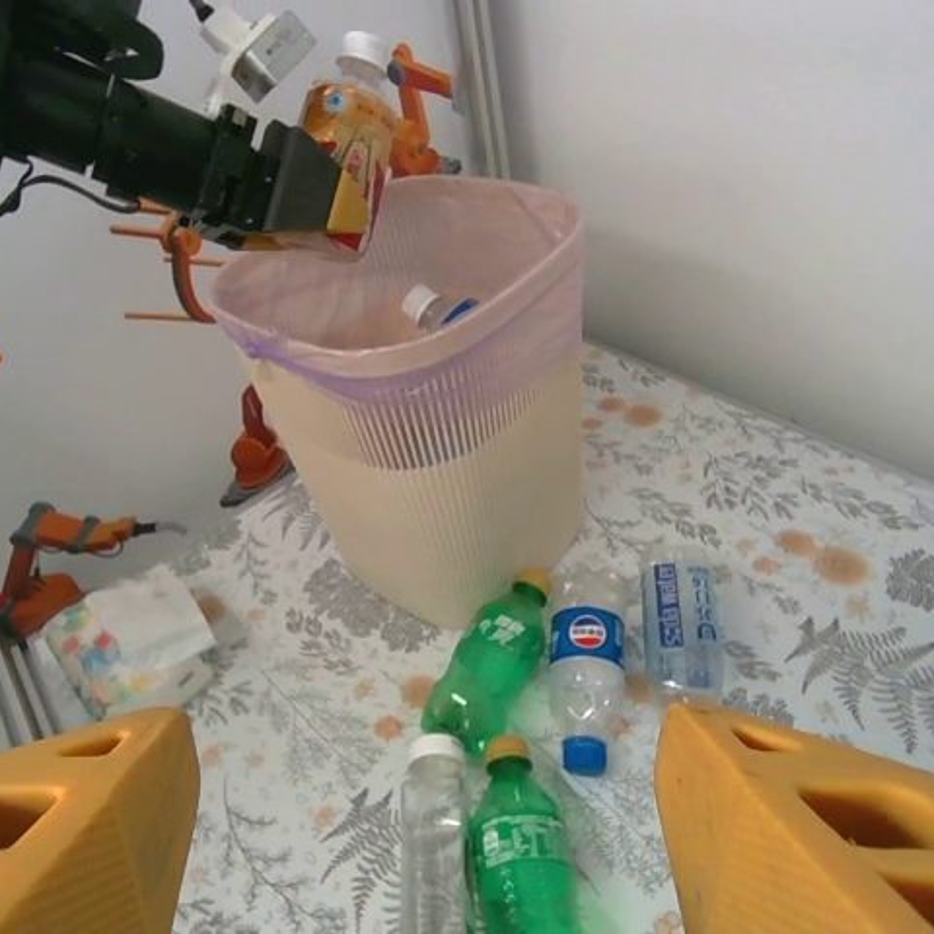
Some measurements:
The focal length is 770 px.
Q1. Tell me the gap between the fingertips and the orange bottle. Reply in plain English.
A1. My estimate: 17.1 inches.

Q2. How far is the fingertip position from the bin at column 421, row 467? Reply in plain English.
A2. Around 17.1 inches, I'd say.

